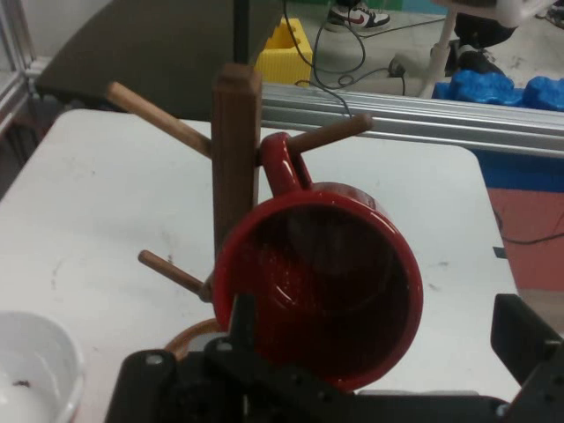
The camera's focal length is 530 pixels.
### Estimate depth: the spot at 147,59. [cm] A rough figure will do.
94

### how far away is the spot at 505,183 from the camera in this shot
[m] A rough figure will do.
1.08

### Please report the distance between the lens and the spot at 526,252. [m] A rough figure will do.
1.24

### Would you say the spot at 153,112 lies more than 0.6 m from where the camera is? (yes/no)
No

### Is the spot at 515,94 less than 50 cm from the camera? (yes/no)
No

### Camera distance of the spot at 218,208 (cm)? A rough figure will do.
29

